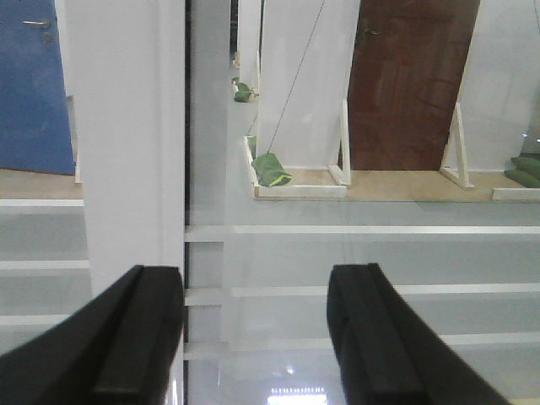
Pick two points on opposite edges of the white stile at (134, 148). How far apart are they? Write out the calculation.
Actual size ≈ 8.0 cm
Opposite edges: (78, 148), (184, 148)
Size in pixels = 184 - 78 = 106 px
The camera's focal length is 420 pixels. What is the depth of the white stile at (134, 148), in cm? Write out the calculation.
Distance = focal length · actual size / size in pixels = 420 · 8.0 / 106 = 31.7 cm
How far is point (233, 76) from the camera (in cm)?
33.4
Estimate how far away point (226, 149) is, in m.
0.353
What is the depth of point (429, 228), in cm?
39.2
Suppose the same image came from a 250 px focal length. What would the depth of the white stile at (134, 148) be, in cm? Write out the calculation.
Distance = focal length · actual size / size in pixels = 250 · 8.0 / 106 = 18.9 cm
